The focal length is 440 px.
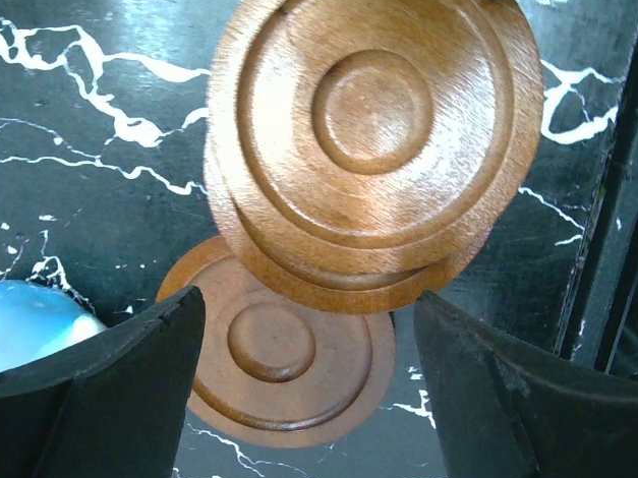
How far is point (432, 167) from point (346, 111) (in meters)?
0.04

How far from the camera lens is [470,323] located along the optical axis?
0.11 m

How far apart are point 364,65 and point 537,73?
55 millimetres

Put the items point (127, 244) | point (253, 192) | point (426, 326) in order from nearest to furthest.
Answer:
point (426, 326) → point (253, 192) → point (127, 244)

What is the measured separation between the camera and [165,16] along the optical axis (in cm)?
16.9

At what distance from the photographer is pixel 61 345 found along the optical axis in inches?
6.99

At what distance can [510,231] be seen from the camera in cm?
17.7

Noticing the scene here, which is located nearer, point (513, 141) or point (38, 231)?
point (513, 141)

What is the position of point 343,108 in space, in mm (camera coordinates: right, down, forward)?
(8, -45, 152)

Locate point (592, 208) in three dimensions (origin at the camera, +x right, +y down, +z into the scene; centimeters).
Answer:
(10.7, -1.2, 17.2)

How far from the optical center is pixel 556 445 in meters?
0.06

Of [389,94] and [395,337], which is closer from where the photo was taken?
[389,94]

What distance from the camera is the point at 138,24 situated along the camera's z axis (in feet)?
0.56

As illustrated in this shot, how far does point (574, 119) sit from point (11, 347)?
0.23 metres

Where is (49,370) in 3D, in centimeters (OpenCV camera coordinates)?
(-4.8, 2.4, 7.7)

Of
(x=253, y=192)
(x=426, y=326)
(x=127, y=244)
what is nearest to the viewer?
(x=426, y=326)

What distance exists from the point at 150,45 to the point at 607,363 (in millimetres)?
233

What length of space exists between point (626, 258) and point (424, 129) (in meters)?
0.10

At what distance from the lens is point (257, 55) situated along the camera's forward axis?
14.7 centimetres

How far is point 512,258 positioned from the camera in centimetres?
18.0

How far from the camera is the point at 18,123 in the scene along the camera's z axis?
0.19 meters

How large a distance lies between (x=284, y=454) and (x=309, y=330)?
7.8cm
